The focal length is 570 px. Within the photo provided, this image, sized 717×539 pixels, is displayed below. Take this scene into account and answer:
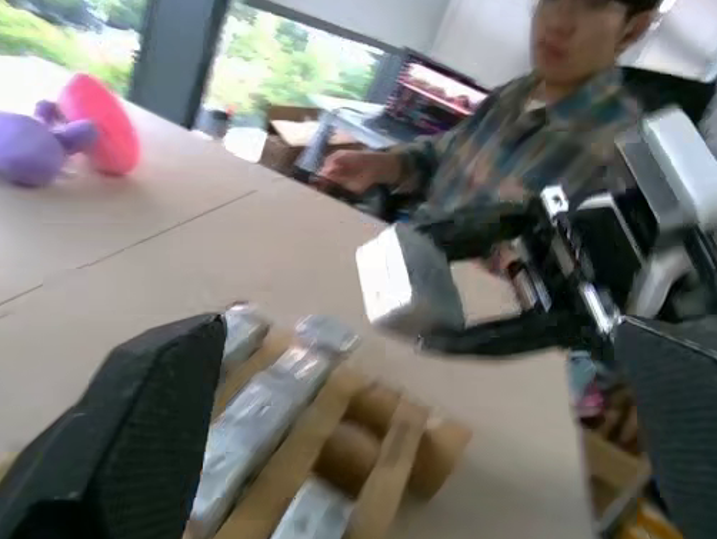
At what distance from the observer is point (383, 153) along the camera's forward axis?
1.138 m

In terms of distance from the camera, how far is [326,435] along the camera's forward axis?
11.23 inches

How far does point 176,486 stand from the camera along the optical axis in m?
0.076

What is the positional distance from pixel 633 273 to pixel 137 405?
0.211 meters

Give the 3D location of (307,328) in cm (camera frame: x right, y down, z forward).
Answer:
(-3.2, 3.7, 35.0)

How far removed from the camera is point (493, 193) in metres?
1.000

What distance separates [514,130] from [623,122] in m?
0.182

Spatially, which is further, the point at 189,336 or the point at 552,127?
the point at 552,127

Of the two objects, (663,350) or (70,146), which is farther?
(70,146)

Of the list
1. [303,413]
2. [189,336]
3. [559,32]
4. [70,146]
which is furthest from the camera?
[559,32]

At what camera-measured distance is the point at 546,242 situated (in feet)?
0.839

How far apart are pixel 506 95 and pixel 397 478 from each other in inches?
36.05

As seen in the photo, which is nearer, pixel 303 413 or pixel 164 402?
pixel 164 402

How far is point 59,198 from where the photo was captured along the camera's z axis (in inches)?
18.81

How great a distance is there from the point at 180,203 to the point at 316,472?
1.176 feet

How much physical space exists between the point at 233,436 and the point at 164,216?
32.3cm

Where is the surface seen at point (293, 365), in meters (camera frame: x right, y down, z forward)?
(-0.035, 0.052, 0.304)

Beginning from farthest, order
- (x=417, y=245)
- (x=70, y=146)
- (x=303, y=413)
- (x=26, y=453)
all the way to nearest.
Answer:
1. (x=70, y=146)
2. (x=303, y=413)
3. (x=417, y=245)
4. (x=26, y=453)

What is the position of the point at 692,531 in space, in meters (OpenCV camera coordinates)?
(0.047, 0.037, 0.077)

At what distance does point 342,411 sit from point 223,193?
1.264 feet

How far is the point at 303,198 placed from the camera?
721 millimetres

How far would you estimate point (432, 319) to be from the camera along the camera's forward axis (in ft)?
0.759

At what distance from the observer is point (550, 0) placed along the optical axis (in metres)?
0.857
